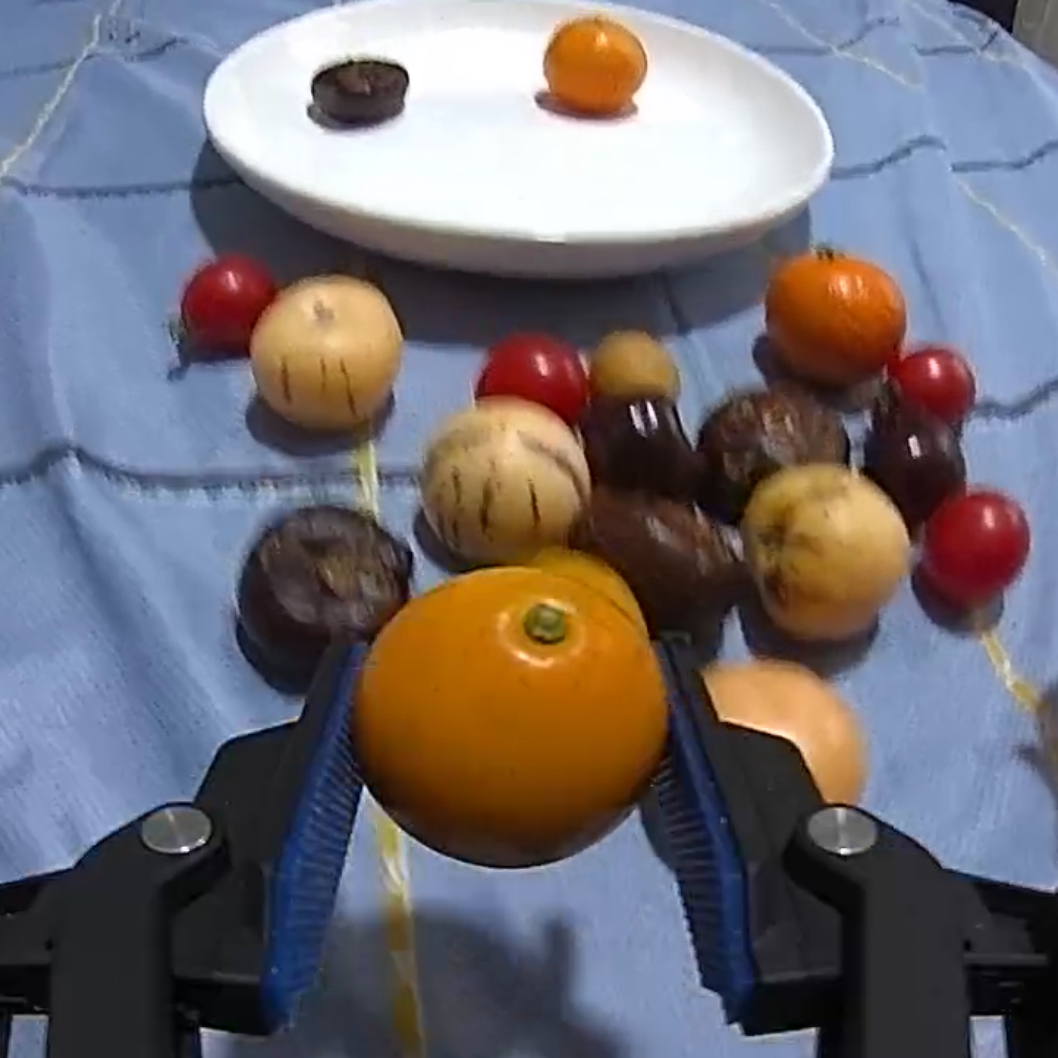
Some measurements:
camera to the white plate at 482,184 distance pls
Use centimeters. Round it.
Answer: 34 cm.
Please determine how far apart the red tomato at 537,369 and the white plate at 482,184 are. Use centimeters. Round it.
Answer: 13 cm.
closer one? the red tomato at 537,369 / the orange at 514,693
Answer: The orange.
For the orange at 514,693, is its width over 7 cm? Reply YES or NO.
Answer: NO.
